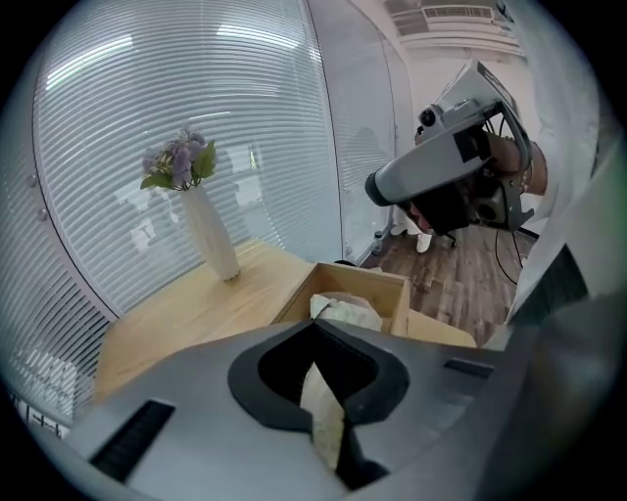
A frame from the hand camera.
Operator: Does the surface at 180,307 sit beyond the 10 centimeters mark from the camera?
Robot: Yep
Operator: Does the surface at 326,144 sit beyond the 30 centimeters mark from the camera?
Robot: Yep
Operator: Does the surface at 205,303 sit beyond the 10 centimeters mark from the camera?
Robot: Yep
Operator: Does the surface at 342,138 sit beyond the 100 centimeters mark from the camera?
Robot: Nope
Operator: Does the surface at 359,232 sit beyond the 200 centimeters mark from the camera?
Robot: Nope
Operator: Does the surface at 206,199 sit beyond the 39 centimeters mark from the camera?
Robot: Nope
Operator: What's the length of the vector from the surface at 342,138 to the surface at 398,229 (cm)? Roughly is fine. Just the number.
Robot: 130
